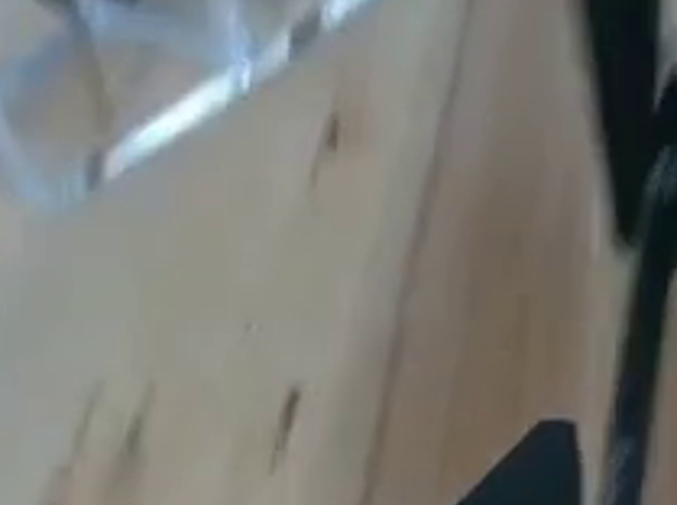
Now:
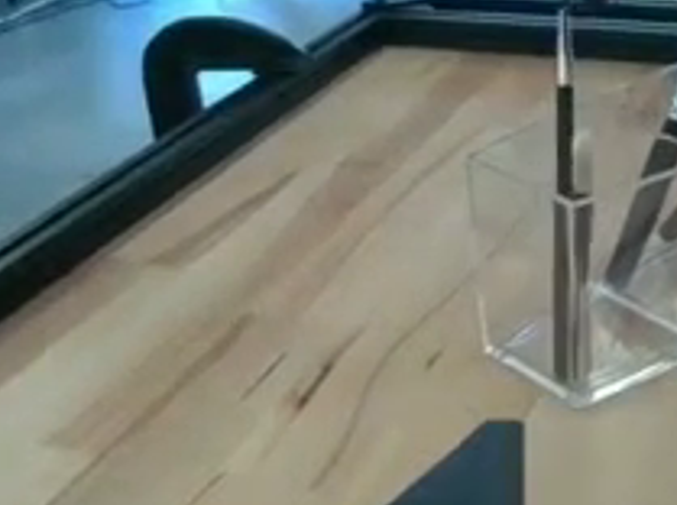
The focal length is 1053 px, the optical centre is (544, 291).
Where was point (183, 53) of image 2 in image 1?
out of view
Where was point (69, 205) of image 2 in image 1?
out of view
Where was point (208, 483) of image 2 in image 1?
out of view
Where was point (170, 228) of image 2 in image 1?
out of view
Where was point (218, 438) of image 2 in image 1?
out of view
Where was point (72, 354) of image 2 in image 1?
out of view
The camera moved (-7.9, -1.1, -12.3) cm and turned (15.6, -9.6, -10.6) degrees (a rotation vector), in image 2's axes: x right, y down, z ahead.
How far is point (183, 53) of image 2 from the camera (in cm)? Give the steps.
Match in image 1: out of view, so can't triangulate
Estimated depth ≈ 61.8 cm
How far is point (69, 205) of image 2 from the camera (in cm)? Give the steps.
Match in image 1: out of view, so can't triangulate
Estimated depth ≈ 47.6 cm
